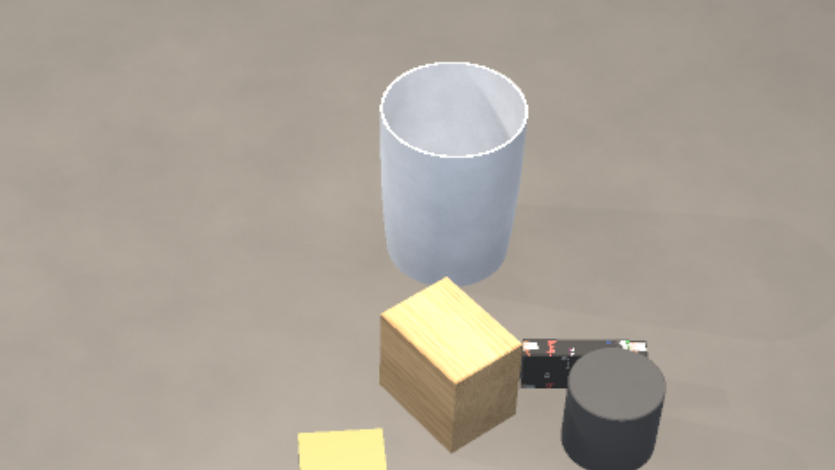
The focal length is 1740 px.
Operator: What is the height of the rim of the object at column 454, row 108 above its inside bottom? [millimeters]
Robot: 88 mm.
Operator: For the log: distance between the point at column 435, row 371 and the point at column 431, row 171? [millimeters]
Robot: 104 mm.
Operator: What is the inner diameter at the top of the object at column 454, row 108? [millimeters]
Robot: 70 mm.
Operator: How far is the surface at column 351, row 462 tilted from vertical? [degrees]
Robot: 90°.
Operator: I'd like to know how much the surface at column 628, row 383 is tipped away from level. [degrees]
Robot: 0°.
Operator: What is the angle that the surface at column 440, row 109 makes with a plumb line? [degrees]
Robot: 1°.
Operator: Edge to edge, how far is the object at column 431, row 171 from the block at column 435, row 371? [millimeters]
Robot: 39 mm.
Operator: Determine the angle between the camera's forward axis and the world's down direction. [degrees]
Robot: 46°.
